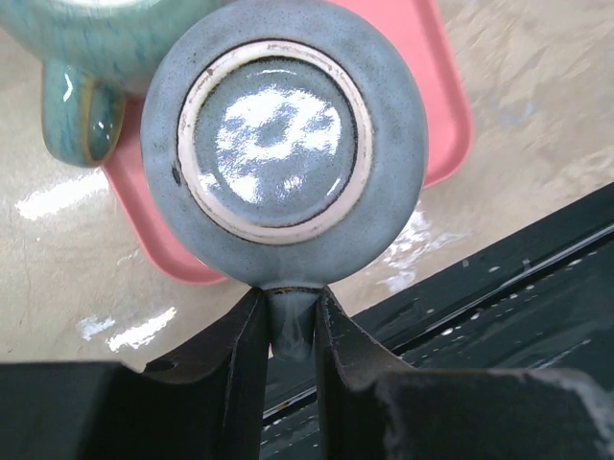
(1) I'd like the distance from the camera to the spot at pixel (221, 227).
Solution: 104 millimetres
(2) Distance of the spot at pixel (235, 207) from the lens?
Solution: 100 millimetres
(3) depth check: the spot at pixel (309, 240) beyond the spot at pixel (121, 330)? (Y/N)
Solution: N
